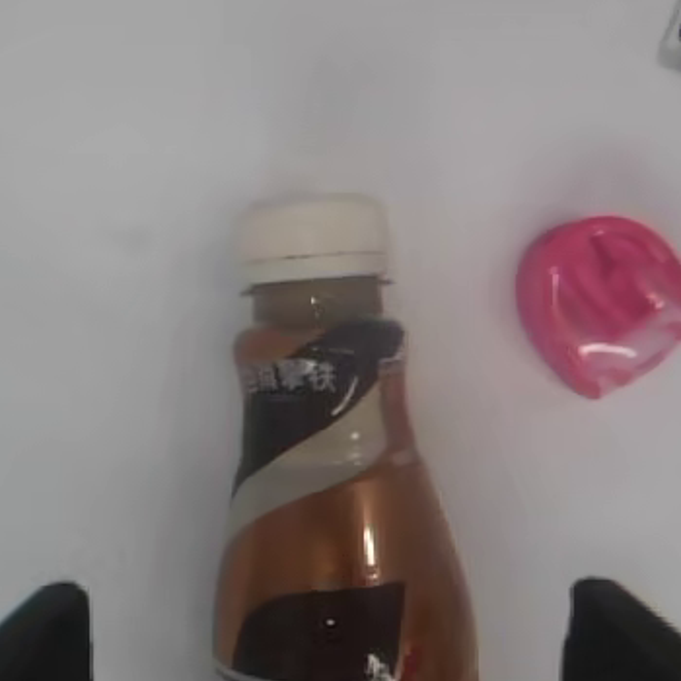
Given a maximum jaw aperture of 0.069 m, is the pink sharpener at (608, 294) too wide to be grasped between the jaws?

Nope.

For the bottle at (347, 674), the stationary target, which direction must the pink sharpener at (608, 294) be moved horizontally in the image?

left

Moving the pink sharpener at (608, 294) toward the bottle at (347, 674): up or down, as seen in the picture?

down

